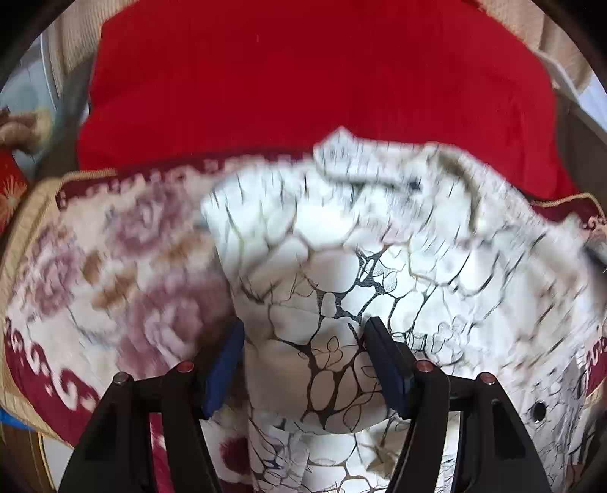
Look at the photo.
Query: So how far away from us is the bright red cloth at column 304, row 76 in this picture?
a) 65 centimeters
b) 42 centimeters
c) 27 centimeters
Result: c)
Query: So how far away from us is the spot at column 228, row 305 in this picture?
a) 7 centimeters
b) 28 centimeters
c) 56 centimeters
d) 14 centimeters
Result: d)
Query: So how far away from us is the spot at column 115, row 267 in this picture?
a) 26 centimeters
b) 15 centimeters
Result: b)
